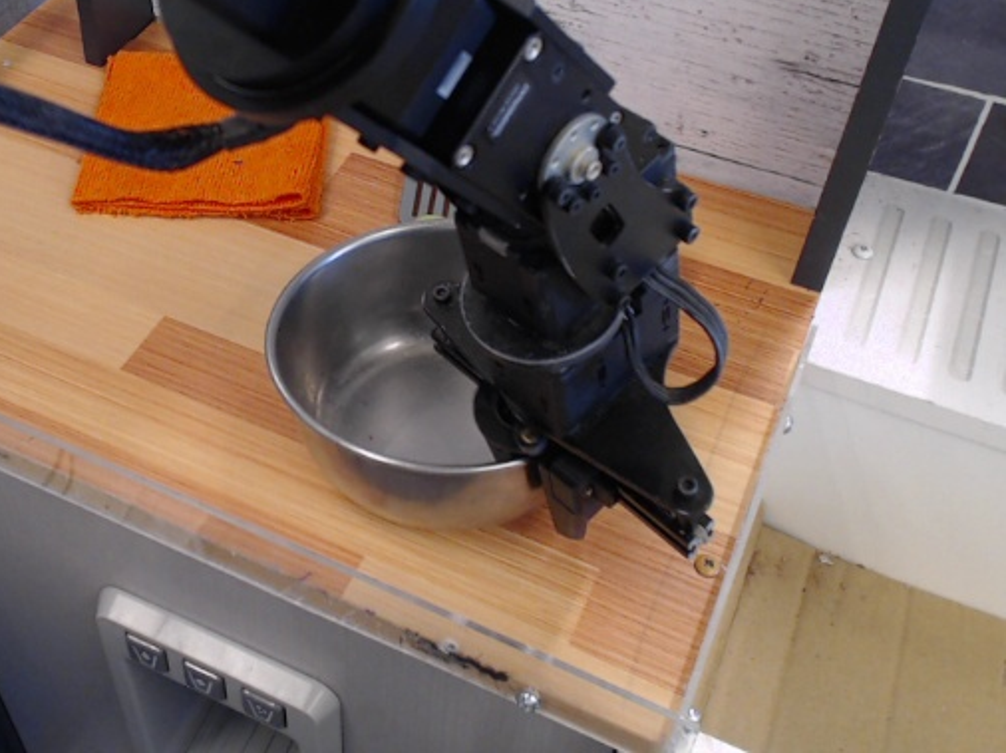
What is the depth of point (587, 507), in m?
0.335
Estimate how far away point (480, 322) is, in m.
0.291
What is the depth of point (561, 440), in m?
0.319
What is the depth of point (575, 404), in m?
0.309
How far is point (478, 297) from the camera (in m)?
0.294
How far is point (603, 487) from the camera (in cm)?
33.3
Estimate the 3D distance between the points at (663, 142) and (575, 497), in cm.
11.1
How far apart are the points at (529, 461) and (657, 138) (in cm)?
13.5
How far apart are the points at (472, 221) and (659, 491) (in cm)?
9.2
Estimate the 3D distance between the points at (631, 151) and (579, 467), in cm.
12.0
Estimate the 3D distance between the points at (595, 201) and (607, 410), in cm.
10.0
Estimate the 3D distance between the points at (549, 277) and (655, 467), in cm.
7.8
